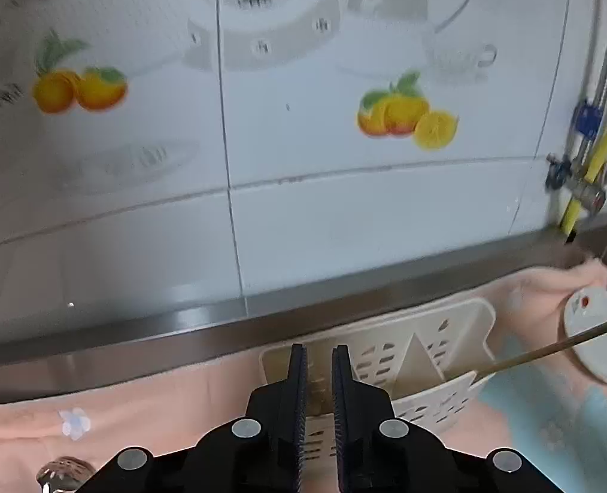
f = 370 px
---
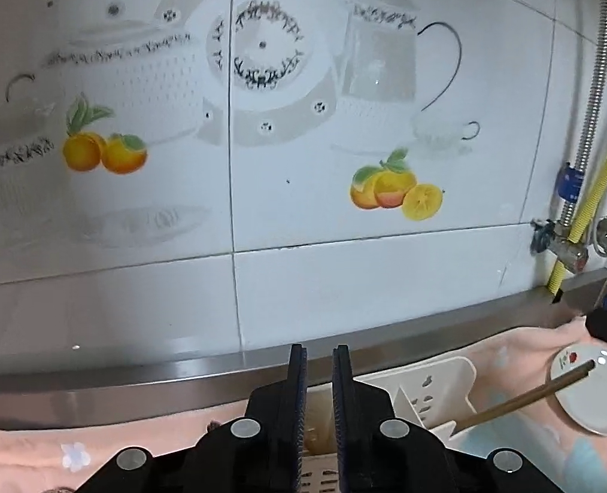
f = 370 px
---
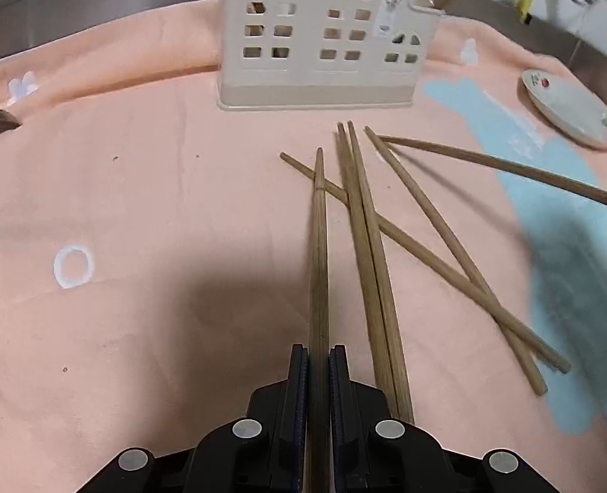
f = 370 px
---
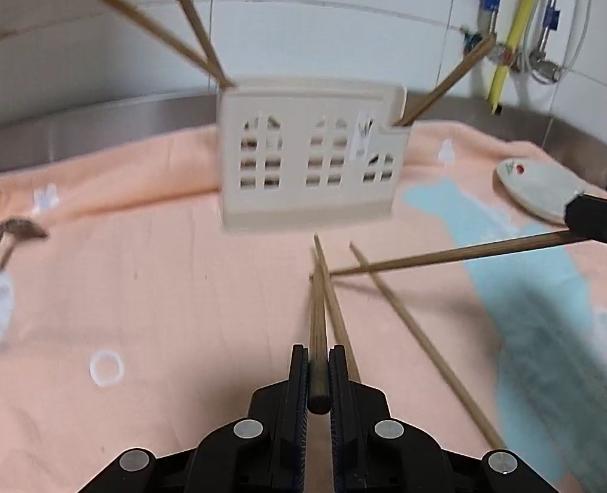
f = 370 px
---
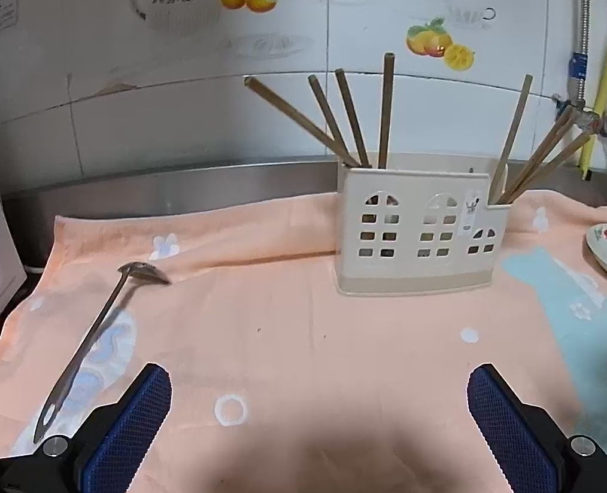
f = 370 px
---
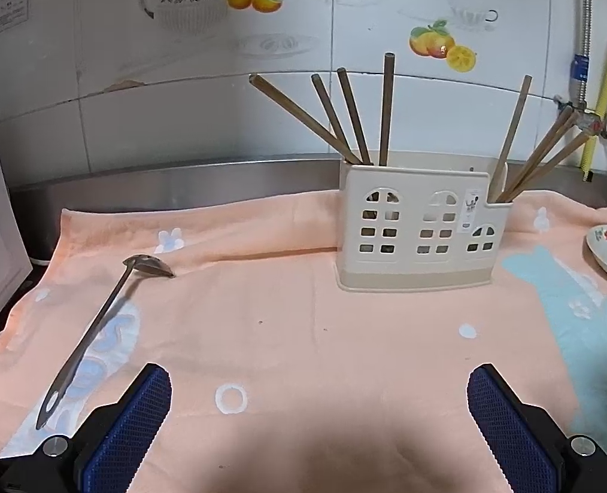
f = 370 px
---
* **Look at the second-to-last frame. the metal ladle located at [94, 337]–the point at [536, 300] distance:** 492mm
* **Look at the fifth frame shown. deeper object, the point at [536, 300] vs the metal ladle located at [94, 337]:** The point at [536, 300]
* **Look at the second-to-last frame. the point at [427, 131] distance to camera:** 460mm
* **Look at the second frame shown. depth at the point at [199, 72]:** 228mm
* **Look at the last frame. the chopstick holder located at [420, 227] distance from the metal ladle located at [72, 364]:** 368mm
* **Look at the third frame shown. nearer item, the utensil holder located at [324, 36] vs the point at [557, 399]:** The point at [557, 399]
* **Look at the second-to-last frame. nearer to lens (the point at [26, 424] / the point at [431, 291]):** The point at [26, 424]
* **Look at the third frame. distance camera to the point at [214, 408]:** 147mm
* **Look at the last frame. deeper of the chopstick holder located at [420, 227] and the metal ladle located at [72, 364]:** The chopstick holder
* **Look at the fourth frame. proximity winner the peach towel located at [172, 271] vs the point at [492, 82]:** The peach towel located at [172, 271]
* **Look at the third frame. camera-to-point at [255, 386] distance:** 157mm
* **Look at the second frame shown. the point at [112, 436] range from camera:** 308mm
